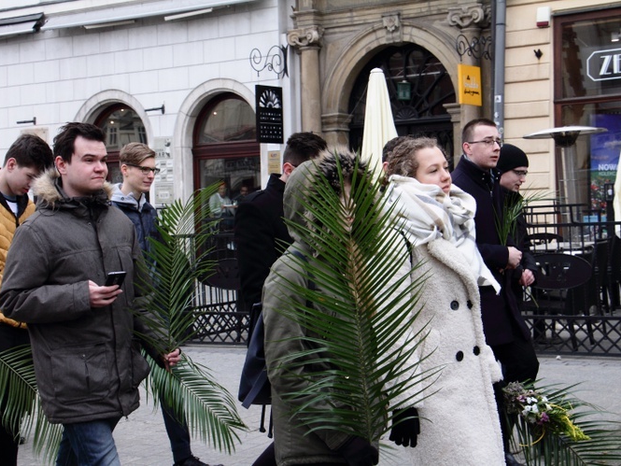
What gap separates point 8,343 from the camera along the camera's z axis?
5265mm

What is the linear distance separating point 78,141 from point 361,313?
1704 mm

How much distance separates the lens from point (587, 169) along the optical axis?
53.2 feet

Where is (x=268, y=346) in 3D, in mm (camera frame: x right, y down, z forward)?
(-144, 391, 3510)

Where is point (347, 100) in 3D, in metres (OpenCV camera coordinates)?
(0.68, -2.41, 18.59)

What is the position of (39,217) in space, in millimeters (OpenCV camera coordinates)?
(-1106, -65, 4168)

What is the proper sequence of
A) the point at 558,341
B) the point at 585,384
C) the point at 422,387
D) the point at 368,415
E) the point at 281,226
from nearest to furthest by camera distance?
the point at 368,415, the point at 422,387, the point at 281,226, the point at 585,384, the point at 558,341

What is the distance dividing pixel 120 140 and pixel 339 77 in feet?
18.1

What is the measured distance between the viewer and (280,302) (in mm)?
3505

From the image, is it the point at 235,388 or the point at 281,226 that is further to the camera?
the point at 235,388

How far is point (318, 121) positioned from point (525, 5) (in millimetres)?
4238

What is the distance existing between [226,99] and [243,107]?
39 centimetres

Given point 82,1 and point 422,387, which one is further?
point 82,1

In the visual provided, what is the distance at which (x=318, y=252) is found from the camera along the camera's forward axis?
3.21m

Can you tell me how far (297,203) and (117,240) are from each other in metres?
1.00

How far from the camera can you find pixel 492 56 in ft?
54.0

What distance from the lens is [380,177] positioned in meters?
3.30

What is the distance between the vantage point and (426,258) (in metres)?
4.17

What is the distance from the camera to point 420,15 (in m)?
17.3

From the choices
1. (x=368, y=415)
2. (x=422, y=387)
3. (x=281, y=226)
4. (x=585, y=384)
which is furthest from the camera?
(x=585, y=384)

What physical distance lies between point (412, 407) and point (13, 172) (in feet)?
8.97

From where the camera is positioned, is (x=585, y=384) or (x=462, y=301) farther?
(x=585, y=384)

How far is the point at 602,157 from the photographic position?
52.8 ft
